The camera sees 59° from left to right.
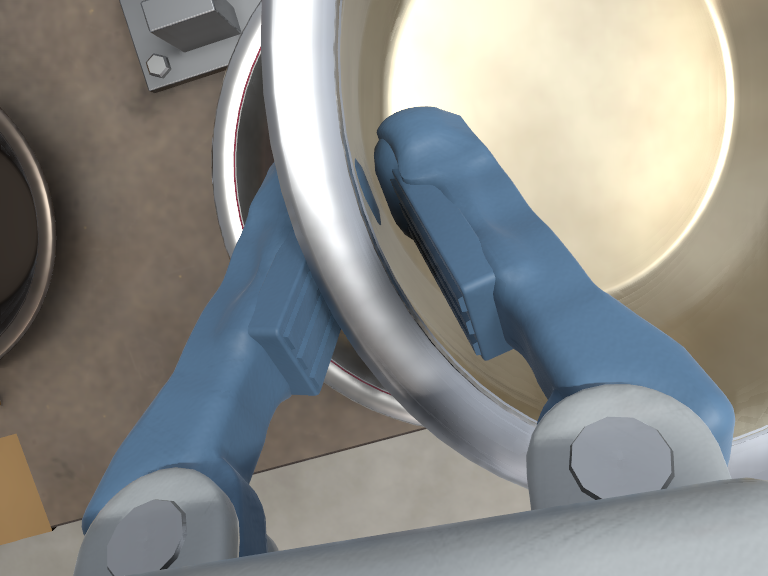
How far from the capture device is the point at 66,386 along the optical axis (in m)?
0.38

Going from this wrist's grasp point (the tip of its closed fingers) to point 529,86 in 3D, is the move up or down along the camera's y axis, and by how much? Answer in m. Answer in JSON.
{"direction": "up", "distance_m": 0.024}

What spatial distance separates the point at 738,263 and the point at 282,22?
0.12 meters

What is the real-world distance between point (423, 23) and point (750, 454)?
0.346 feet

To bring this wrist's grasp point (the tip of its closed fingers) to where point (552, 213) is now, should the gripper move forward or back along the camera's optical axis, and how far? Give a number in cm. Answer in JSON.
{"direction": "forward", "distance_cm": 3.5}

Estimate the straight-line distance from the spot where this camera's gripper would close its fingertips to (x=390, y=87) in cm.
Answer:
2.9

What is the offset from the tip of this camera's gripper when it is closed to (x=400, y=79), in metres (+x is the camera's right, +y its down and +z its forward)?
(0.005, -0.023, 0.020)

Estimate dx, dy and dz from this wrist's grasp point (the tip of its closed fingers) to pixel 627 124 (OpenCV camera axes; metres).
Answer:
(0.058, -0.018, 0.038)

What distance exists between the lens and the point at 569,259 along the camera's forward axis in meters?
0.09

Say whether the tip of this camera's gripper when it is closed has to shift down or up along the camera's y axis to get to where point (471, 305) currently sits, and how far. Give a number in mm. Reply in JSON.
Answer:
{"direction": "down", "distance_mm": 23}

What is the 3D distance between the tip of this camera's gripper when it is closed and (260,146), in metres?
0.21

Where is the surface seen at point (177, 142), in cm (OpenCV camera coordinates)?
(-11.0, -7.7, 36.2)

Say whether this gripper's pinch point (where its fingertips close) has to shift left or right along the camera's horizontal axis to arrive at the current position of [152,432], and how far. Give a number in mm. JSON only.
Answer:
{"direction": "left", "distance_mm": 28}

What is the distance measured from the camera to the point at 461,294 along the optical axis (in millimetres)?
87

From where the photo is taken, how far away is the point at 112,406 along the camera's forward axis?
384mm

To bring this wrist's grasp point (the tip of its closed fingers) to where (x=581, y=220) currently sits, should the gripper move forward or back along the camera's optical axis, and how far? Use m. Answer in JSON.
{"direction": "forward", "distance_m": 0.038}

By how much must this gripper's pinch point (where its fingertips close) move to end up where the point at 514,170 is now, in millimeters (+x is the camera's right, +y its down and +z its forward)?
(30, -6, 31)

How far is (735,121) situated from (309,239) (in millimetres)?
125

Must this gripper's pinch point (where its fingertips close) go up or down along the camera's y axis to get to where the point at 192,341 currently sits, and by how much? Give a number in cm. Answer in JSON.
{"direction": "down", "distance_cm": 2.8}

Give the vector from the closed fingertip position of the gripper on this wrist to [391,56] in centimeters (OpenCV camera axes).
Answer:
(0.3, -2.7, 1.9)
